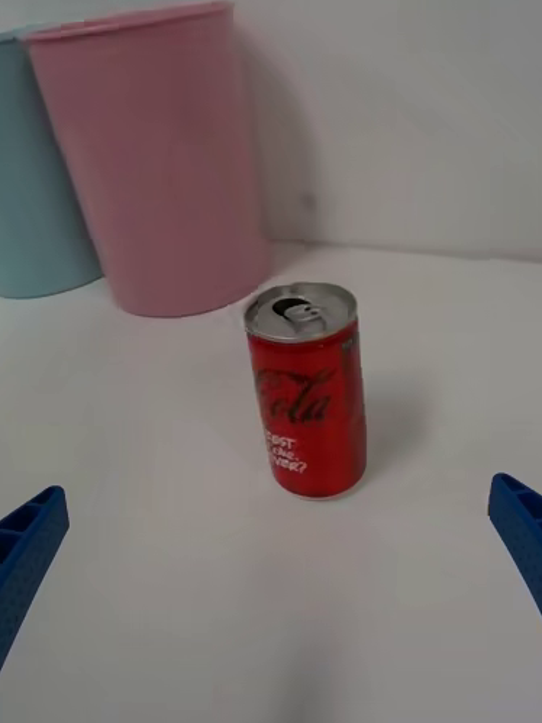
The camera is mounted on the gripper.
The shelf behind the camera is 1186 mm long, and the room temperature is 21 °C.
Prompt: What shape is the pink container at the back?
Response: It is a round tub that gets wider toward the top.

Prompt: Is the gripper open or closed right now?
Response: Open

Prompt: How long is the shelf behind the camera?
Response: 1186 mm

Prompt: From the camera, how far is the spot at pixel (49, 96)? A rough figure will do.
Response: 40 cm

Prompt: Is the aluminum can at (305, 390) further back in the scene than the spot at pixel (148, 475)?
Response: no

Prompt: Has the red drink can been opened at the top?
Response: Yes, it has.

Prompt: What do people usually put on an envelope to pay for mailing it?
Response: A postage stamp

